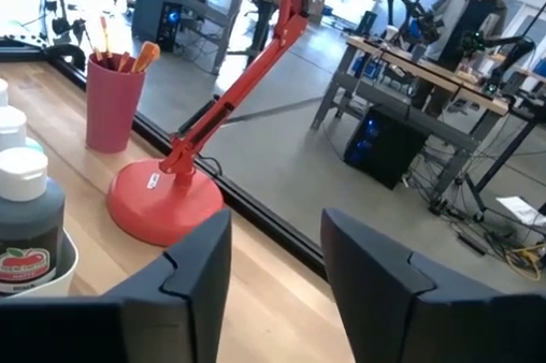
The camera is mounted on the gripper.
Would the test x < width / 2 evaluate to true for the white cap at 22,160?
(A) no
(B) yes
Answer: (B)
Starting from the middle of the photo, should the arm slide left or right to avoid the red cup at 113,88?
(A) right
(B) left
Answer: (A)
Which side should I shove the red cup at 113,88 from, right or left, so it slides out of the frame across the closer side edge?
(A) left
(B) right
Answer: (B)
